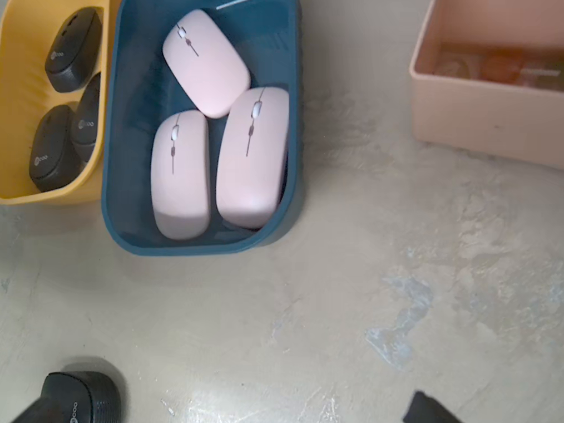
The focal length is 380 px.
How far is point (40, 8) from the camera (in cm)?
43.7
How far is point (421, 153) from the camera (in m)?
0.272
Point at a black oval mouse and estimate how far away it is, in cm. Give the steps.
Pixel: (73, 52)
Opposite edges: (59, 91), (90, 7)
Span in pixels = √((90 - 59)² + (91 - 7)²) = 90 px
Actual span ≈ 9.7 cm
Depth = focal length × actual span / span in pixels = 380 × 9.7 / 90 = 41.0 cm
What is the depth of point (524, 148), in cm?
22.5
